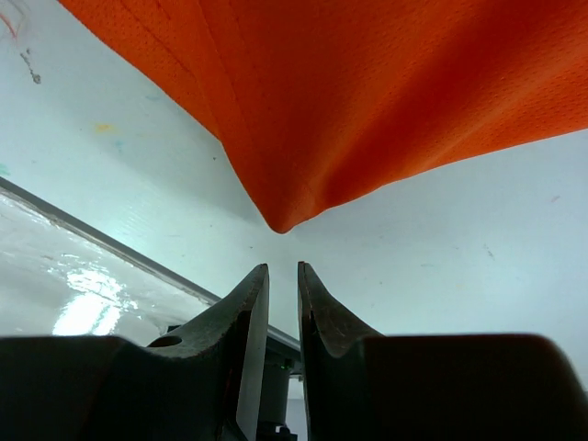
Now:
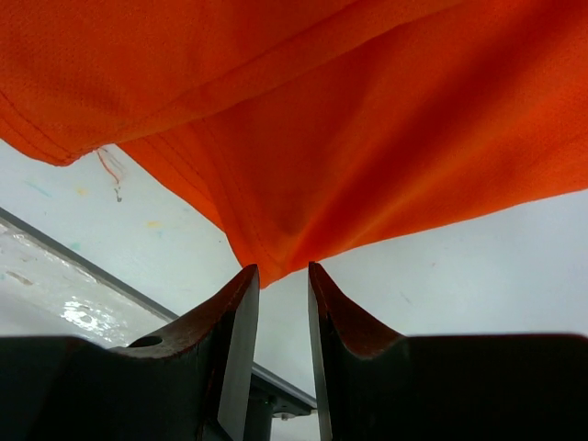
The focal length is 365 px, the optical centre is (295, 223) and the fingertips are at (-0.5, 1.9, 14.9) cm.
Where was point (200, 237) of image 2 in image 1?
[184, 150]
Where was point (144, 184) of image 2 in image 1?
[71, 46]
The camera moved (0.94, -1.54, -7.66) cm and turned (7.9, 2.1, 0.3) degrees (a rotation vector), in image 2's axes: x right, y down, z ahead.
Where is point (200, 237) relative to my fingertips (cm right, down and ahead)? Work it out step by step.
In image 1: (184, 150)
Lens distortion: small
With the camera's turn undone = (184, 150) rotated by (-7.9, -2.1, -0.3) degrees = (171, 201)
Parallax in y = 201 − 237 = -36 px
Pixels from centre = 201 − 223 = -22 px
Depth = (focal length × move down − pixels from centre × move ahead) / parallax = (365 × (-1.54) − (-22) × (-7.66)) / (-36) = (-562.1 − 168.52) / (-36) = -730.62 / (-36) = 20.3 cm
Right of the camera = (x − centre x) × depth / focal length = (200 − 295) × 20.3 / 365 = -5.3 cm
Down from the camera = (y − centre y) × depth / focal length = (237 − 223) × 20.3 / 365 = 0.8 cm
Offset = (right, down, depth) − fingertips = (-5.3, 0.8, 20.3) − (-0.5, 1.9, 14.9) = (-4.8, -1.1, 5.4) cm
Would closing now pinch that exact spot? no
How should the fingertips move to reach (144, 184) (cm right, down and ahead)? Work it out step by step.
In image 1: (71, 46)
Lens distortion: small
With the camera's turn undone = (71, 46) rotated by (-7.9, -2.1, -0.3) degrees = (64, 103)
Parallax in y = 103 − 184 = -81 px
Pixels from centre = 103 − 223 = -120 px
Depth = (focal length × move down − pixels from centre × move ahead) / parallax = (365 × (-1.54) − (-120) × (-7.66)) / (-81) = (-562.1 − 919.2) / (-81) = -1481.3 / (-81) = 18.3 cm
Right of the camera = (x − centre x) × depth / focal length = (144 − 295) × 18.3 / 365 = -7.6 cm
Down from the camera = (y − centre y) × depth / focal length = (184 − 223) × 18.3 / 365 = -2.0 cm
Offset = (right, down, depth) − fingertips = (-7.6, -2.0, 18.3) − (-0.5, 1.9, 14.9) = (-7.1, -3.9, 3.4) cm
Would closing now pinch that exact spot? no
